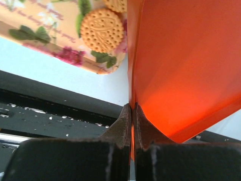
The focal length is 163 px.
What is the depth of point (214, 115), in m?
0.269
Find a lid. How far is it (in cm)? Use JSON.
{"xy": [207, 56], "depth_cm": 17.6}
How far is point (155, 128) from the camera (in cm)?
9.4
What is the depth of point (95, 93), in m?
0.230
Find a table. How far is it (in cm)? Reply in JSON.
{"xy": [103, 87], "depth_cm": 23.0}
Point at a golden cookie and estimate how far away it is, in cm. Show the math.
Pixel: (101, 24)
Endpoints: (80, 30), (123, 30)
Size in pixels = 123 - 80 = 43 px
True size ≈ 4.7 cm
Distance = focal length · true size / size in pixels = 163 · 4.7 / 43 = 17.8 cm
